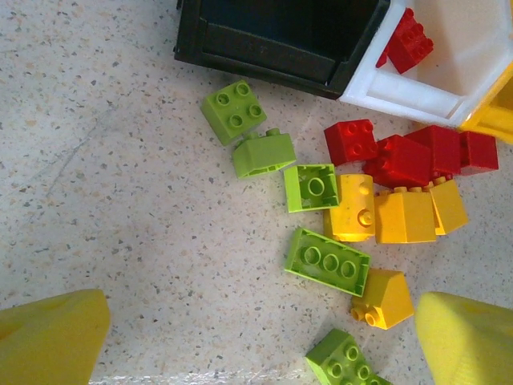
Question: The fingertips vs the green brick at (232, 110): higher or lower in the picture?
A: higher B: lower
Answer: B: lower

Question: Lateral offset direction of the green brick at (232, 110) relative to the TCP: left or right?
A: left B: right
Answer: A: left

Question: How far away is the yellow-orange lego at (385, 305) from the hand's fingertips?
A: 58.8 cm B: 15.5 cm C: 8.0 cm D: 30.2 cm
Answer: B: 15.5 cm

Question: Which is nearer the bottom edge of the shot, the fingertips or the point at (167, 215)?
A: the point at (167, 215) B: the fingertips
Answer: B: the fingertips

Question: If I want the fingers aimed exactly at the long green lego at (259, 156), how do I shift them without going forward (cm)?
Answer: 0.2 cm to the left; 0.4 cm up

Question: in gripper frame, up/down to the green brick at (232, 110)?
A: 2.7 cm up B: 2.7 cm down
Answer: A: 2.7 cm up

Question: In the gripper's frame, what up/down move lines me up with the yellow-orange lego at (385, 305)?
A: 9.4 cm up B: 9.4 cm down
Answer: B: 9.4 cm down

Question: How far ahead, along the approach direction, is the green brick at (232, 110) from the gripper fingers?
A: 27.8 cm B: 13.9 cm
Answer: B: 13.9 cm

